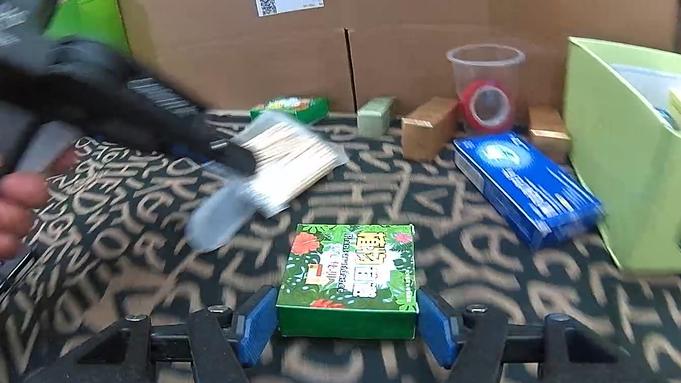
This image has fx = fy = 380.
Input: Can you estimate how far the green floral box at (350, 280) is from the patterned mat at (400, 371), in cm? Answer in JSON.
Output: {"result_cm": 5}
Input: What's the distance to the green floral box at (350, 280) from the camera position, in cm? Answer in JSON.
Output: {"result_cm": 14}
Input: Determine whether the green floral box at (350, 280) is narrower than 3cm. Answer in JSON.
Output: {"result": false}
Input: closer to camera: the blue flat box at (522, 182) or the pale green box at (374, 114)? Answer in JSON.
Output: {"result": "blue flat box"}
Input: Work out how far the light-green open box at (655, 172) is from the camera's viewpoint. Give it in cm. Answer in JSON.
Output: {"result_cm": 13}
